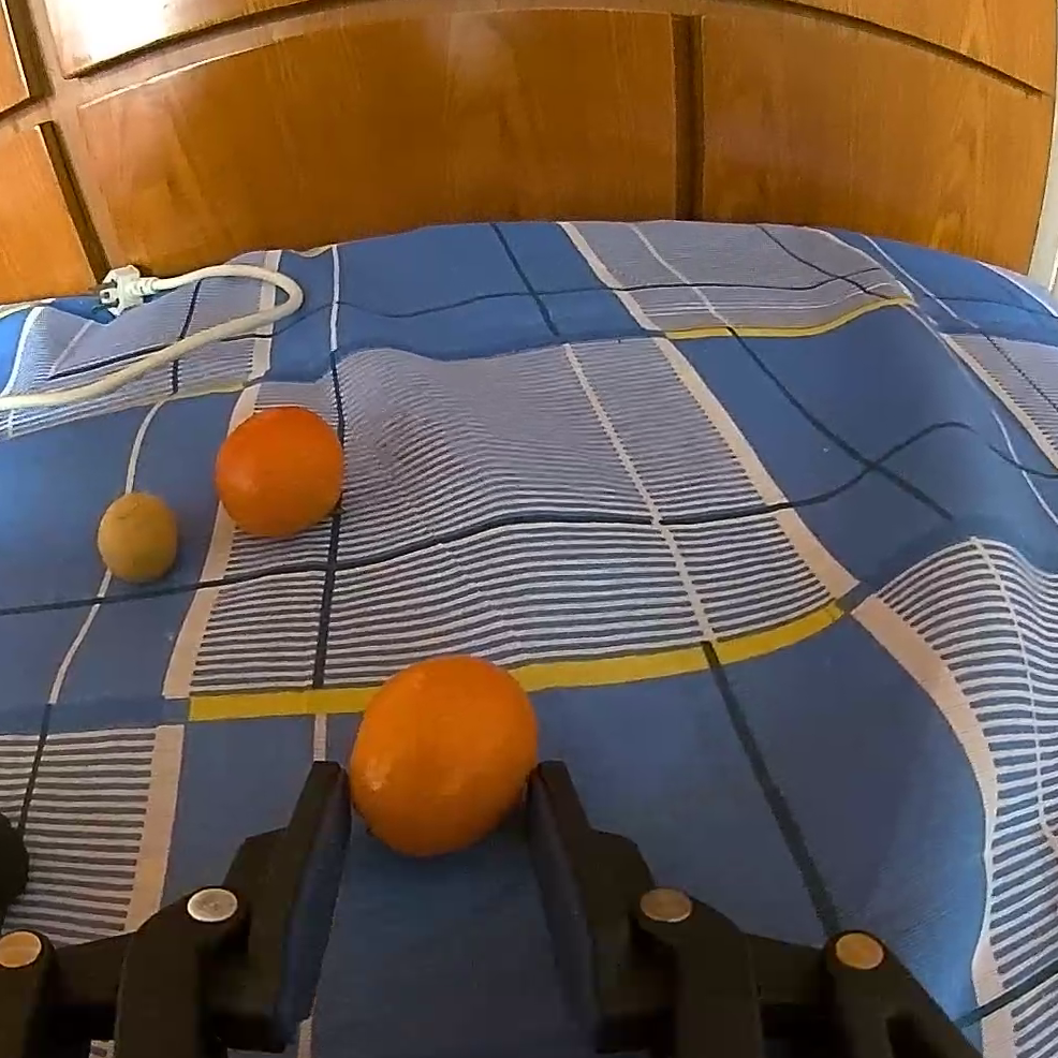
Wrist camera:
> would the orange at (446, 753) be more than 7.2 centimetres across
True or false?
false
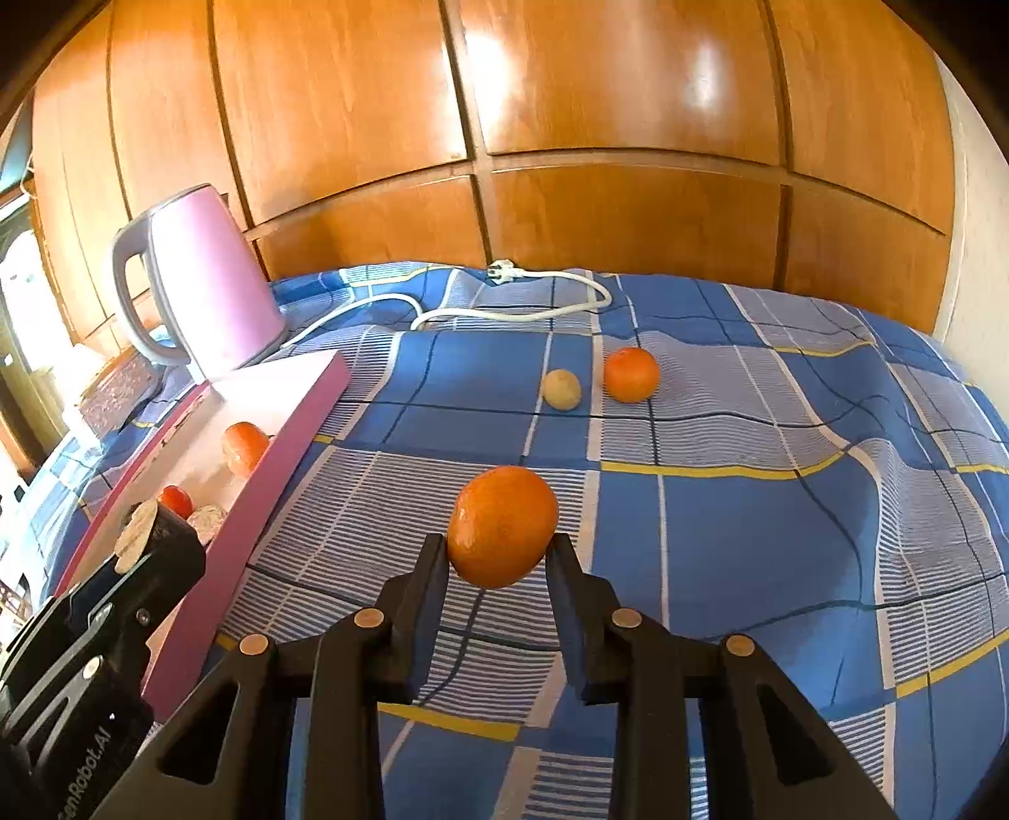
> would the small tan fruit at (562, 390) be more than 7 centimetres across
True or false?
false
